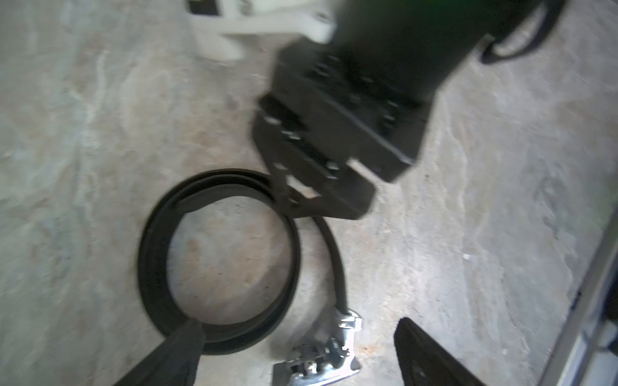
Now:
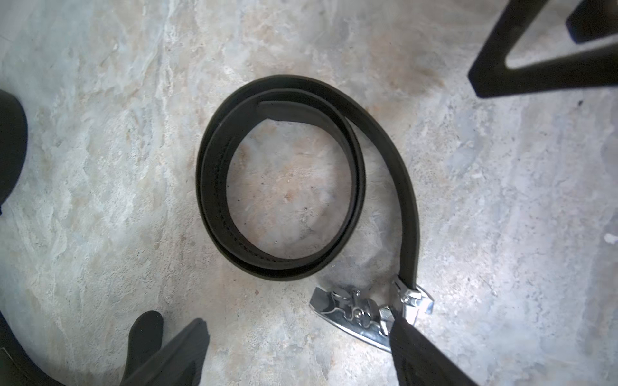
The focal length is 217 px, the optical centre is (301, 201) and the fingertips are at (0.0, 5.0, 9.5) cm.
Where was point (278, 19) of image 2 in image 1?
[211, 126]
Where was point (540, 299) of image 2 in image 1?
[446, 309]
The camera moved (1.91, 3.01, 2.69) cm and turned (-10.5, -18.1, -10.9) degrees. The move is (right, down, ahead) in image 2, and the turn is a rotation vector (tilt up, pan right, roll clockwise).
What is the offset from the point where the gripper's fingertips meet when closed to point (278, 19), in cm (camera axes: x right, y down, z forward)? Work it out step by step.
In image 1: (211, 126)
Lens distortion: small, but non-square pixels can throw off triangulation
Depth ≈ 19.8 cm
Right of the camera ≈ -2.1 cm
Down from the camera ≈ -15.6 cm
Offset = (right, down, depth) − fingertips = (-2.1, -15.6, 19.8) − (0.0, 5.0, 9.5) = (-2.1, -20.6, 10.3) cm
Between the fingers? no
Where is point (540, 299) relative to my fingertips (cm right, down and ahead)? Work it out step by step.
In image 1: (446, 309)
Lens distortion: small
Without the rotation = (446, 309) rotated by (10.5, 18.1, 10.9) degrees = (525, 323)
Shift in y = 323 − 299 = 24 px
Pixels from centre = 323 − 201 = 122 px
Depth = (focal length × move down − pixels from centre × move ahead) / shift = (217 × 3.01 − 122 × 2.69) / 24 = (653.17 − 328.18) / 24 = 324.99 / 24 = 13.5 cm
Right of the camera ≈ 15.0 cm
Down from the camera ≈ 5.7 cm
Offset = (right, down, depth) − fingertips = (15.0, 5.7, 13.5) − (0.0, 5.0, 9.5) = (15.0, 0.7, 4.0) cm
Between the fingers? no
